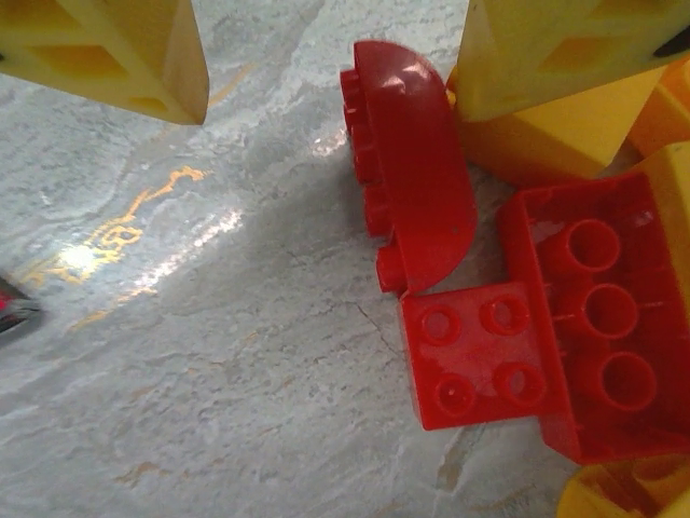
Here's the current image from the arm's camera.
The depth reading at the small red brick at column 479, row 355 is 10.0 centimeters.
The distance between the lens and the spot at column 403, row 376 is 11.9 centimeters.
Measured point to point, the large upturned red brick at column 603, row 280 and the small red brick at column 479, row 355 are 3.8 centimeters apart.
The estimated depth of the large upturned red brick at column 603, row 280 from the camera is 10.6 centimeters.
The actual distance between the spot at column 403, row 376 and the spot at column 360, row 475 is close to 2.9 centimeters.
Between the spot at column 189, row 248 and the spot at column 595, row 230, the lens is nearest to the spot at column 595, row 230.
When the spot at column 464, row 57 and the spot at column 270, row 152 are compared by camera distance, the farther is the spot at column 270, row 152.
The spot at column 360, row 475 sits 11.5 centimeters from the camera.
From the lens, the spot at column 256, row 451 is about 11.8 centimeters away.
